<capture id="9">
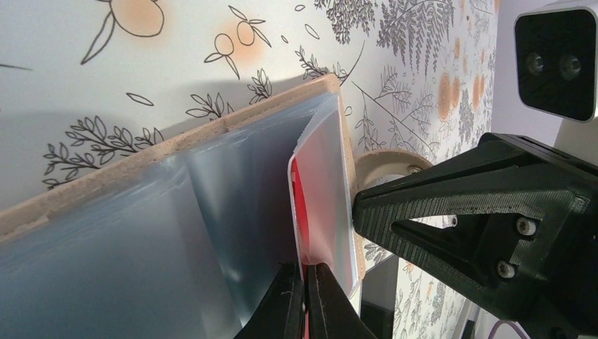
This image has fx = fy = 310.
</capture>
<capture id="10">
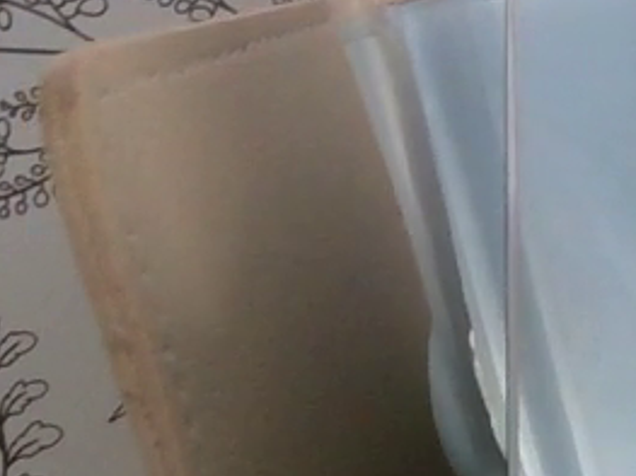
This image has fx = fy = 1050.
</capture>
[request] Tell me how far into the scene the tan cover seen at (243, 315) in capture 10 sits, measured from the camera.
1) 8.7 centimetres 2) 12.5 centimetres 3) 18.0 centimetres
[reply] 2
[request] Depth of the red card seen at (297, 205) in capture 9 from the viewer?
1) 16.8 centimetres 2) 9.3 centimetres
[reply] 2
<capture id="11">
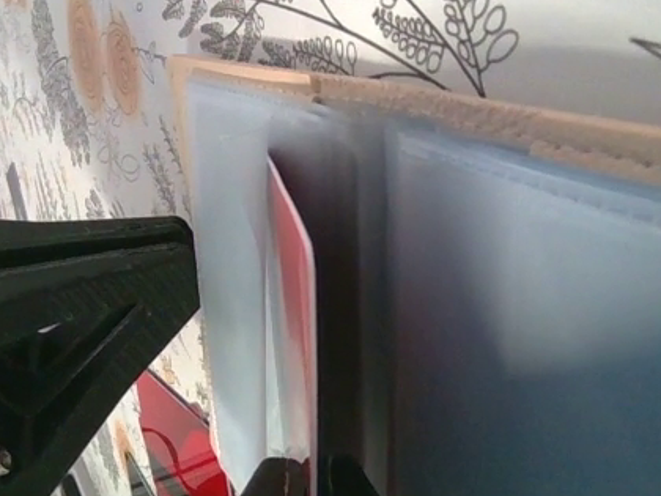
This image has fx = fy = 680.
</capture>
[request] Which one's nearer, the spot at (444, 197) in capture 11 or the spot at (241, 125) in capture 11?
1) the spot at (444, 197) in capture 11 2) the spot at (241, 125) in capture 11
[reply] 1
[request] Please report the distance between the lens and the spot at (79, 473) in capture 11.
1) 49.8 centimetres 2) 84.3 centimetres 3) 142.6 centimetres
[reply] 1
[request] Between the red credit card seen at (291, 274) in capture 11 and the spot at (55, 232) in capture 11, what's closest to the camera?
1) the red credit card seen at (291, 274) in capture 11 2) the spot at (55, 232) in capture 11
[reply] 1
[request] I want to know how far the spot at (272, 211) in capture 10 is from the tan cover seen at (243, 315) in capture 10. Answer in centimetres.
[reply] 1.3 centimetres.
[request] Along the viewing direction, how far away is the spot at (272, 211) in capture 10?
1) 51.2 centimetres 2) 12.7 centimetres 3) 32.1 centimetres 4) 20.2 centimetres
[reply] 2
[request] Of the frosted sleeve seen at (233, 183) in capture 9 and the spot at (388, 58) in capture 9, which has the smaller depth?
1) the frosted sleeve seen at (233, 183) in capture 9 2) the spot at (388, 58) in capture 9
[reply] 1
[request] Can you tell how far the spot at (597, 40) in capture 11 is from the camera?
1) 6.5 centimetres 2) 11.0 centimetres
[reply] 1
